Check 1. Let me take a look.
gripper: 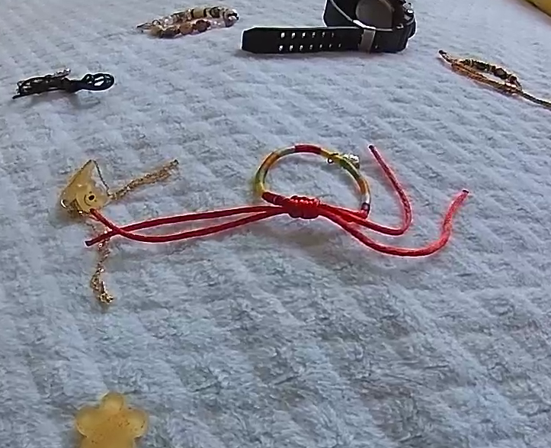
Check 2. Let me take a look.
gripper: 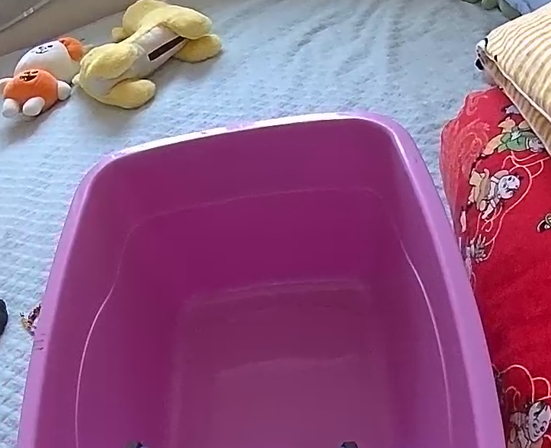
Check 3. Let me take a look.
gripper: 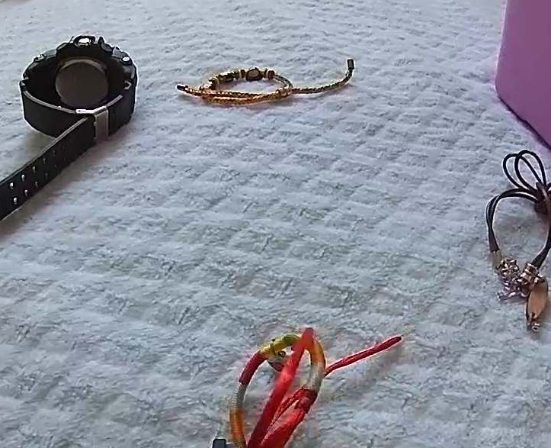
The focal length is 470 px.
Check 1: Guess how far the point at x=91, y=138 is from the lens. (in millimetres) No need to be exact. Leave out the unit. 219
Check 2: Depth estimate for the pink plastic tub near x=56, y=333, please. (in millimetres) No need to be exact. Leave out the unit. 263
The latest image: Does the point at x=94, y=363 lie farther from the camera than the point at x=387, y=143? no
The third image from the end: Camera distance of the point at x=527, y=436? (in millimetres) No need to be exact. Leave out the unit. 109
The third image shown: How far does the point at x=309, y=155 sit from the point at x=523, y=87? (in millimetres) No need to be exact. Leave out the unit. 158
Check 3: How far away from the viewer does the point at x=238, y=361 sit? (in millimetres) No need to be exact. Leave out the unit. 141
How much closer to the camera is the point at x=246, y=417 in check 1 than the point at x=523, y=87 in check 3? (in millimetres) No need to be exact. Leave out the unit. 148
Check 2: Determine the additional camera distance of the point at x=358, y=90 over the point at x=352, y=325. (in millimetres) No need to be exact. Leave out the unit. 238
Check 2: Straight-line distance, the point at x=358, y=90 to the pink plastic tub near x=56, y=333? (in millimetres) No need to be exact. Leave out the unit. 546
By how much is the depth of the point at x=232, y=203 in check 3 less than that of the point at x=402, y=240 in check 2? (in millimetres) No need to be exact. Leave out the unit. 141
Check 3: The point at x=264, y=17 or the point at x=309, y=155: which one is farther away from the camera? point at x=264, y=17
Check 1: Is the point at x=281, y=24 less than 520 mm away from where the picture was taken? yes
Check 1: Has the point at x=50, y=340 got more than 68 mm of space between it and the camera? yes
